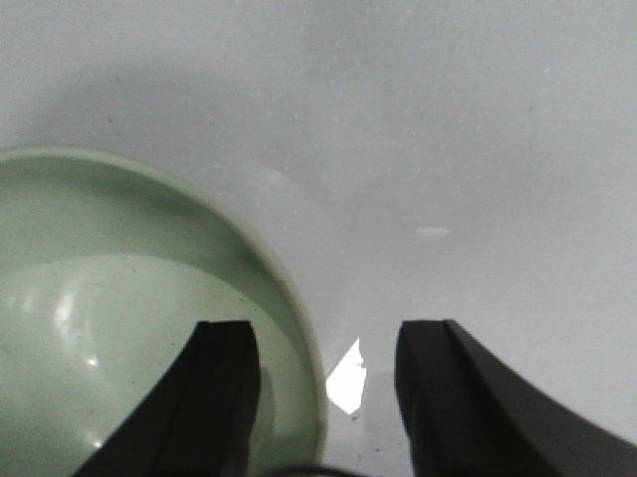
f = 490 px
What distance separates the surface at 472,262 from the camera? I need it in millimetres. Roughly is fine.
168
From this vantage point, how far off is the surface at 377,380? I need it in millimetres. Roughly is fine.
178
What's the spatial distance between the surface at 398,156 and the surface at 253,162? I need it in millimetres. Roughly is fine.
50
